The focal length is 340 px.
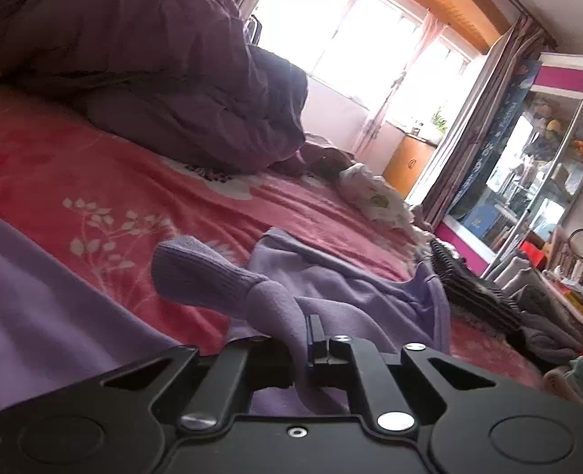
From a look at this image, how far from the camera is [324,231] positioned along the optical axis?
0.598 m

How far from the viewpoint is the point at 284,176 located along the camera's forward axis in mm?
830

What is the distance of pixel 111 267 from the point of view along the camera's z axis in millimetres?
259

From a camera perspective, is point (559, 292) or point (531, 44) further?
point (531, 44)

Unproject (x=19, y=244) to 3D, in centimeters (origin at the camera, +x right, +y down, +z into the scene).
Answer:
(-20.9, 0.4, 19.4)

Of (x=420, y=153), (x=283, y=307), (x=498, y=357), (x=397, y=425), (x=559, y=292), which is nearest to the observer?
(x=397, y=425)

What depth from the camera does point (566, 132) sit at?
150.7 cm

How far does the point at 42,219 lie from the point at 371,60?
3.615m

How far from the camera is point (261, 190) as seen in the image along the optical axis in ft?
2.066

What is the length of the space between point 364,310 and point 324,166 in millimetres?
658

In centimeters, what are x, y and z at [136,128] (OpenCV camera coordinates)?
(-27.4, -19.3, 52.4)

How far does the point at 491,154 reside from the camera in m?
1.985

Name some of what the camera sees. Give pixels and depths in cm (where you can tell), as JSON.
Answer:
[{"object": "dark purple quilt", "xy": [139, 46], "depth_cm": 45.9}, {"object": "glass cabinet", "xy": [542, 172]}, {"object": "ribbed cuff", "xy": [193, 266]}, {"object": "bright window", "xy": [363, 46]}]

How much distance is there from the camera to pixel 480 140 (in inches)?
80.94

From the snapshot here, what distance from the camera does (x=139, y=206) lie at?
1.197 feet

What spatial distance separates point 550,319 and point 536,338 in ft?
0.261

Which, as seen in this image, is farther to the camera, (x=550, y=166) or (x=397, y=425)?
(x=550, y=166)

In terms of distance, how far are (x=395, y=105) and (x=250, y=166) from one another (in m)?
3.194
